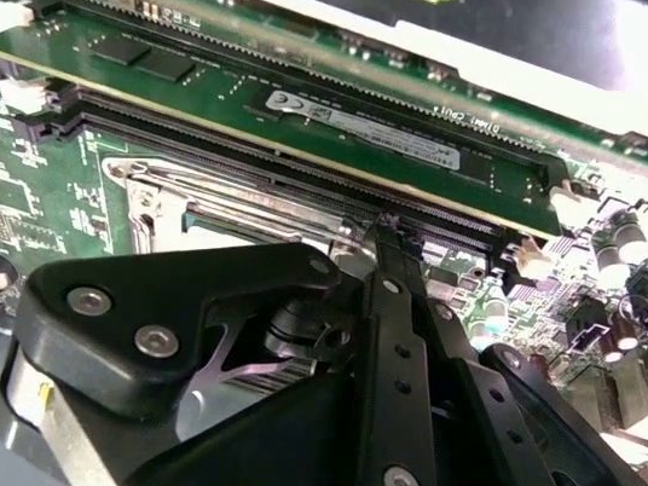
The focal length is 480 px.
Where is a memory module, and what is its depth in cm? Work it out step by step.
Pixel: (329, 116)
Edges: (30, 26), (548, 197)
Size in pixels = sqrt((548 - 30)**2 + (197 - 26)**2) = 545 px
Real size ~ 12.8 cm
Depth = focal length * real size / size in pixels = 480 * 12.8 / 545 = 11.3 cm
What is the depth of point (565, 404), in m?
0.108
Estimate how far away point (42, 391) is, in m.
0.072
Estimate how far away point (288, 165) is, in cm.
14.7
